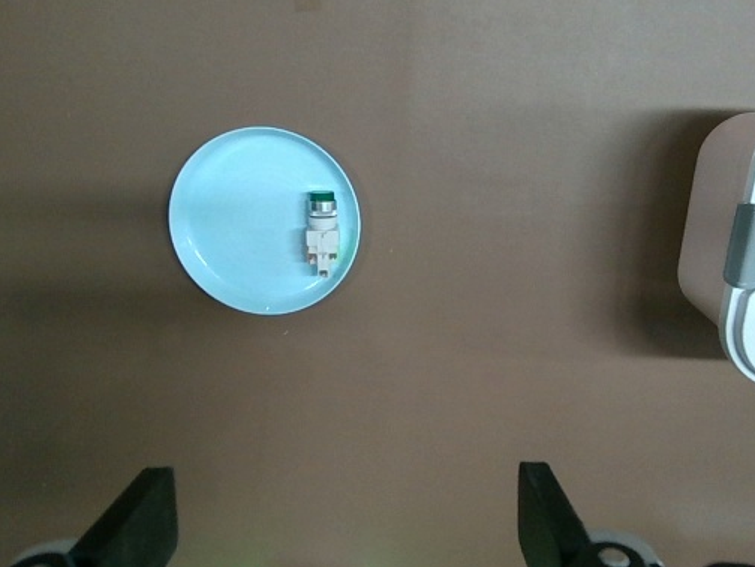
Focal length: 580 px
camera to the light blue plate distance pls
(Unit: centimetres) Round it.
57 centimeters

Planning a pinch grasp on the light blue plate: how wide is it? (Unit: centimetres) Round it.
19 centimeters

